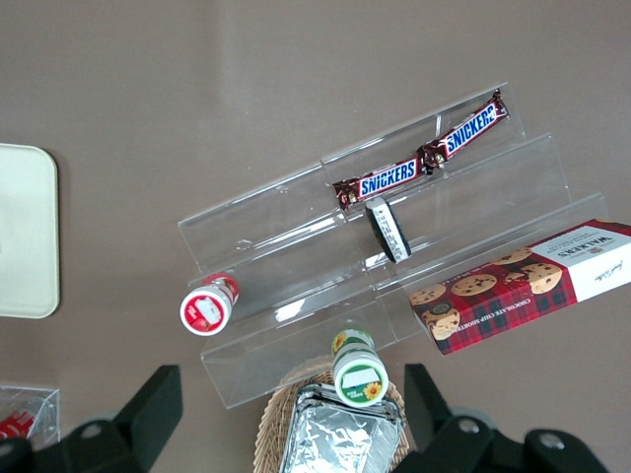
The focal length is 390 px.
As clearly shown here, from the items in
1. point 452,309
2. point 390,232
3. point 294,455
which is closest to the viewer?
point 452,309

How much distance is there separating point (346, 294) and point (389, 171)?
0.186m

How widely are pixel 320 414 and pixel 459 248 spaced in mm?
308

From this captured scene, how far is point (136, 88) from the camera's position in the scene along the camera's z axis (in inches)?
21.56

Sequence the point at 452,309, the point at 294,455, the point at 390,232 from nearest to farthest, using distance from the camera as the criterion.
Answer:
the point at 452,309
the point at 390,232
the point at 294,455

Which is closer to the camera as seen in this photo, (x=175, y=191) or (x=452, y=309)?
(x=452, y=309)

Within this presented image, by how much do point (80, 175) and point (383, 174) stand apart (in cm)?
42.7

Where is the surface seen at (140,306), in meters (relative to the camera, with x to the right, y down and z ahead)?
(-0.272, 0.110, 0.589)

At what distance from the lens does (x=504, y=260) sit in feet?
1.397

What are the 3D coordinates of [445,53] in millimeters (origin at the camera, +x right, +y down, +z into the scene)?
(173, -253, 552)

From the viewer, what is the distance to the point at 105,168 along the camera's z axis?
560 millimetres

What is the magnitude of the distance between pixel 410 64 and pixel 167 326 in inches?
20.65

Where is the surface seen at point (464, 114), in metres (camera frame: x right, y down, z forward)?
(0.204, -0.170, 0.559)

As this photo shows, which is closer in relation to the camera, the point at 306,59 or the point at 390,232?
the point at 390,232

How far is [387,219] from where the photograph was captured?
463 millimetres

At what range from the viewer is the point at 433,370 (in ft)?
2.029

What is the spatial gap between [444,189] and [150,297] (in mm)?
465

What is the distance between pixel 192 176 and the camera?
564mm

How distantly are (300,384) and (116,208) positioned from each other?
36.5 cm

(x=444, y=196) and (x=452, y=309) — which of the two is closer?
(x=452, y=309)

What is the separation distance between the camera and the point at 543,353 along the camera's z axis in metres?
0.615

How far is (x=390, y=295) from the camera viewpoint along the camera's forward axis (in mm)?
448

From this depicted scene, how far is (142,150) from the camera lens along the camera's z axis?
1.829ft
